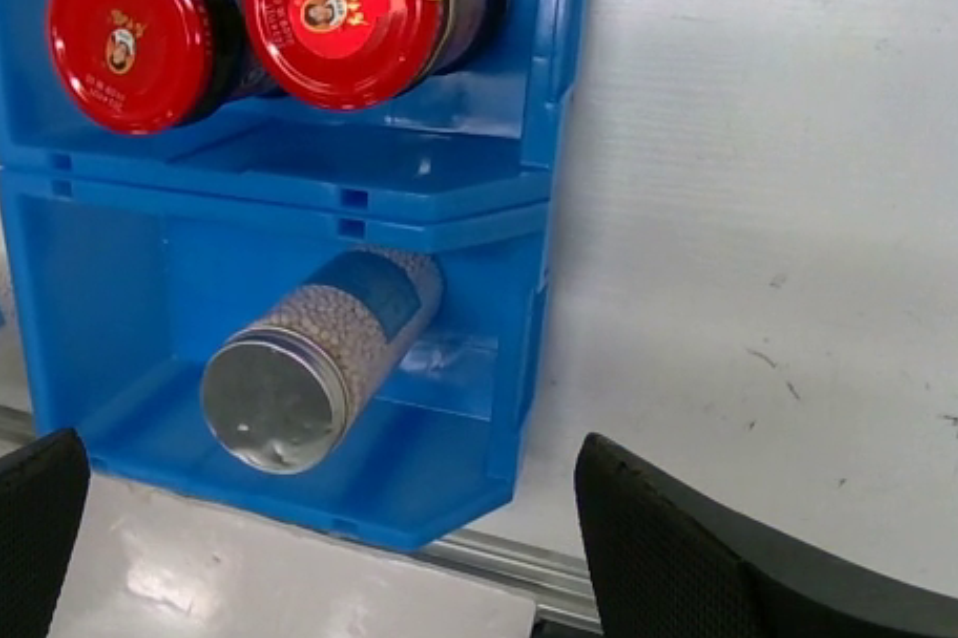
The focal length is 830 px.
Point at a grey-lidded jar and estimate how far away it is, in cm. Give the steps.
Location: (290, 380)
Opposite edges: (273, 306), (372, 391)
Apparent span = √((372 − 273)² + (391 − 306)²) = 130 px
Real span ≈ 5.2 cm
Distance = focal length × real span / apparent span = 830 × 5.2 / 130 = 33.2 cm
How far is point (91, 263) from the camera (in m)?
0.42
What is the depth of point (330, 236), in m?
0.32
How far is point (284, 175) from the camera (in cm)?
32.1
